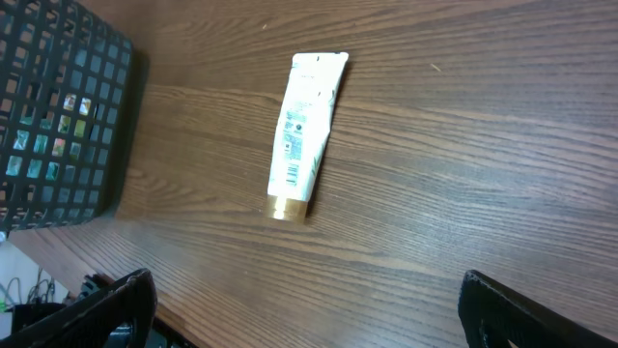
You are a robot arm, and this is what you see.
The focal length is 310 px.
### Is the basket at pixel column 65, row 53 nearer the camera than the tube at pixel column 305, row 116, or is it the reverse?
the tube

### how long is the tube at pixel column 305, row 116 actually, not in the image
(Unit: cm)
20.8 centimeters

